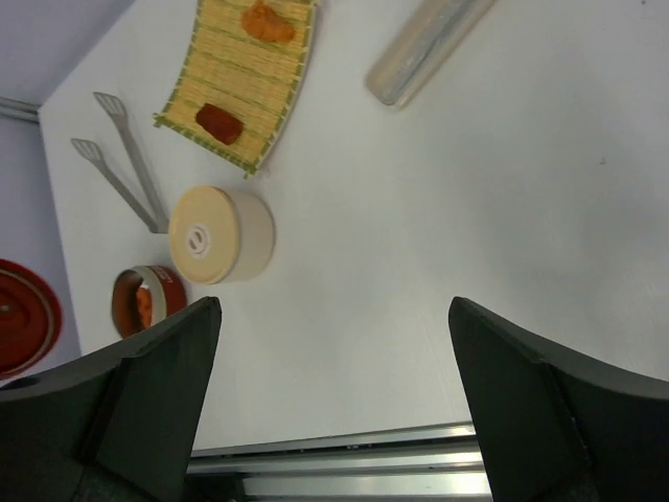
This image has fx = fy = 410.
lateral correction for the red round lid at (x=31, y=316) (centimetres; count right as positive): -26.3
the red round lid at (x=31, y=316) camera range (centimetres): 35.0
